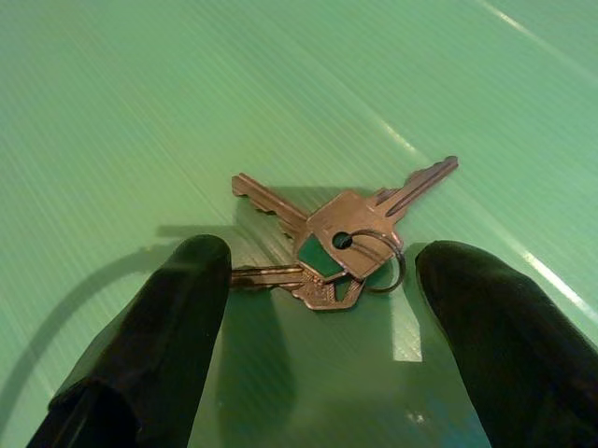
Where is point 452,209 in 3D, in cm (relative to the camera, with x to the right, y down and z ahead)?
(4.8, -0.5, 12.0)

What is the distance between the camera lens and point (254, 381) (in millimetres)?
109

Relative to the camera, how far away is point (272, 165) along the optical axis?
13.1 cm

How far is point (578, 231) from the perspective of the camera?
4.54 inches

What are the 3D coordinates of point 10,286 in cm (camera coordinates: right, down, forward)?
(-10.2, 2.1, 13.0)

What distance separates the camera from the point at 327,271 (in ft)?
0.351

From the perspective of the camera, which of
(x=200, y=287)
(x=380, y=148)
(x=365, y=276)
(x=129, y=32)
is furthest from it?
(x=129, y=32)

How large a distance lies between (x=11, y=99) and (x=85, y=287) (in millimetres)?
95

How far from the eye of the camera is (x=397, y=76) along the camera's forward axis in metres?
0.138

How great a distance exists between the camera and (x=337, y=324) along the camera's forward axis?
11.1 cm

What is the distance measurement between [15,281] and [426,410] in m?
0.140

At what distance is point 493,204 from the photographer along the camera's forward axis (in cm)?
12.0

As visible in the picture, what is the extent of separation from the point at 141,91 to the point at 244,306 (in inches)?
3.80

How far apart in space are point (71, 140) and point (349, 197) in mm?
112

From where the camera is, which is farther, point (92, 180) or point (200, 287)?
point (92, 180)

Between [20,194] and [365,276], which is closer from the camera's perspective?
[365,276]

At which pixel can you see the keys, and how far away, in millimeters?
(336, 245), 110 millimeters

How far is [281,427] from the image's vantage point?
0.342 feet
